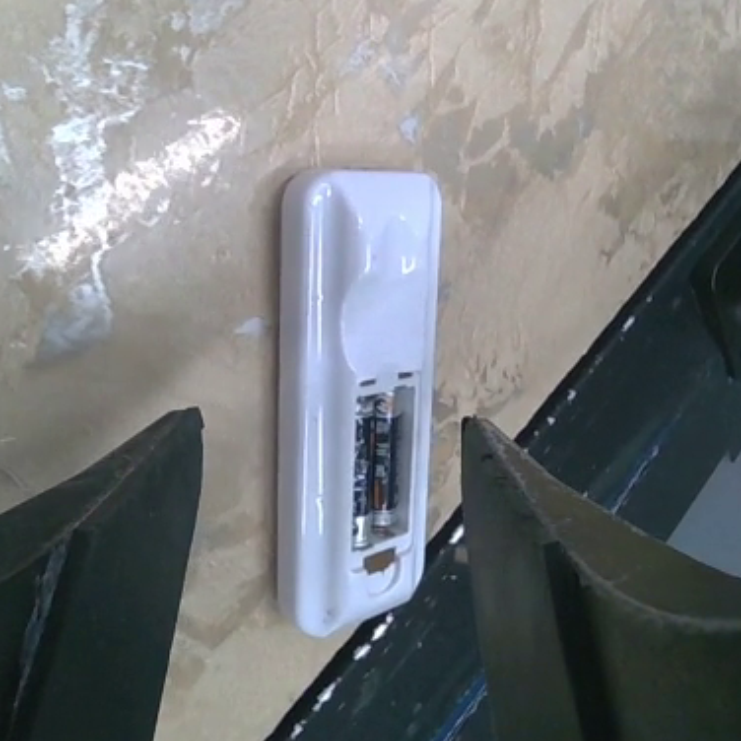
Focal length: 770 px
Check which of the remote control at pixel (357, 391) and the counter at pixel (26, 64) is farther from the camera. -> Looks like the remote control.
What's the end-to-end length of the remote control at pixel (357, 391)? -> About 128 millimetres.
